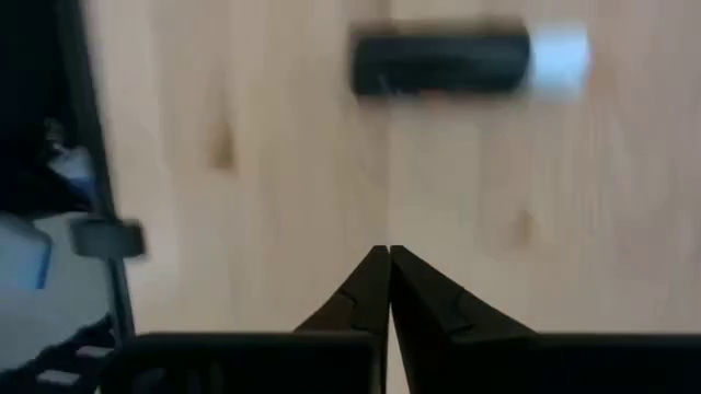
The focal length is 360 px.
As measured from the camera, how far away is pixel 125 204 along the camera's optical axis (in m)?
0.23

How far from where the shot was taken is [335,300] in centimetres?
7.0

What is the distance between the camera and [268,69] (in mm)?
196

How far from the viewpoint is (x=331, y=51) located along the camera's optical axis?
0.19 metres

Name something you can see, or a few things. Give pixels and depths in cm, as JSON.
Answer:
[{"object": "white cap", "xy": [560, 61], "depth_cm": 16.6}]

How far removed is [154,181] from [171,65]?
73mm

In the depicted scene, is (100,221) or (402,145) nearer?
(402,145)

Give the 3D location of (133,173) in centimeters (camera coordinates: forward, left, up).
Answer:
(22.8, 14.2, 1.7)

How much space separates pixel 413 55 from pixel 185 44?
0.426ft

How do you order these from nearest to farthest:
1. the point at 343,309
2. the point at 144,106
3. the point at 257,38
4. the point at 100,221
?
the point at 343,309
the point at 257,38
the point at 144,106
the point at 100,221

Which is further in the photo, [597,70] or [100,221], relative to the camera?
[100,221]

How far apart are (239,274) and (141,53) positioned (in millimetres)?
146

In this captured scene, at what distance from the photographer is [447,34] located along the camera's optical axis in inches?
6.79

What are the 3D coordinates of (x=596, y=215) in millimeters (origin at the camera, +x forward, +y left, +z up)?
(177, -123, -8)

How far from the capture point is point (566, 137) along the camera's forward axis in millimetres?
173

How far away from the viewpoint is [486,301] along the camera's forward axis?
0.651 ft

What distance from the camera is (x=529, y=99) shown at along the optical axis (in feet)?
0.57

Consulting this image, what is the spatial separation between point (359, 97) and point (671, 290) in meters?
0.19
